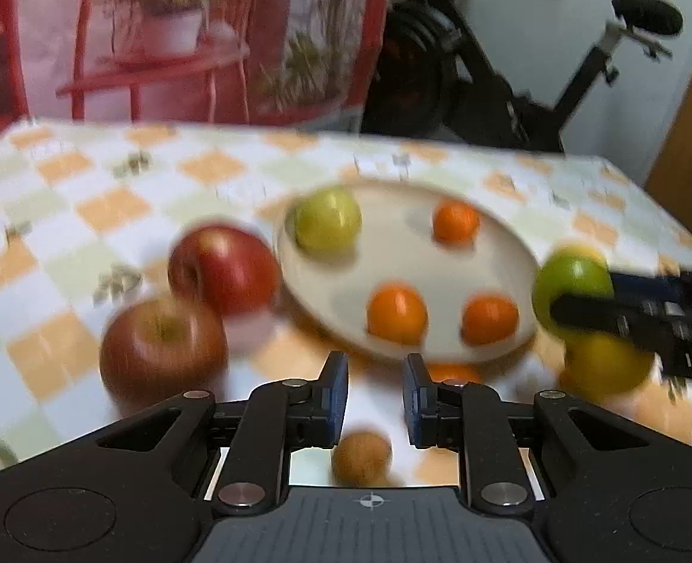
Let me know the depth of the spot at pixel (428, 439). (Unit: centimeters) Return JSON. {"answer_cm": 10.7}
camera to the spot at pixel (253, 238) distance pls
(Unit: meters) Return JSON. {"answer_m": 0.253}
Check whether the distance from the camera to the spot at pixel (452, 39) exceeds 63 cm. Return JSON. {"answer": true}
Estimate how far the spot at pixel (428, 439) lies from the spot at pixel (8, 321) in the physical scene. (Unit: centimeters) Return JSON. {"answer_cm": 27.7}
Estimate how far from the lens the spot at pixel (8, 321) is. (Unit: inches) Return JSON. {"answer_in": 9.2}
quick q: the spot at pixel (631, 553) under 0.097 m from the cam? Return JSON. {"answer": true}
